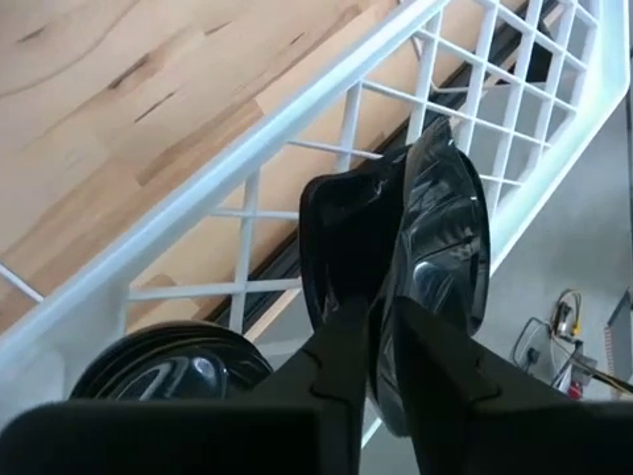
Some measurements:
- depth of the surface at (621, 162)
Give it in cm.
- 253.9 cm
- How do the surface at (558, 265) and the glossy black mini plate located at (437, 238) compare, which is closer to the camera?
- the glossy black mini plate located at (437, 238)
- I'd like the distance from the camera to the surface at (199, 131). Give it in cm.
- 26.7 cm
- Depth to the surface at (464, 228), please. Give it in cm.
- 13.0 cm
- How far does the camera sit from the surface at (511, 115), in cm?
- 21.2 cm
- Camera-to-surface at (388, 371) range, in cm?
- 10.6 cm
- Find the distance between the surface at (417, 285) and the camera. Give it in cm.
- 11.9 cm
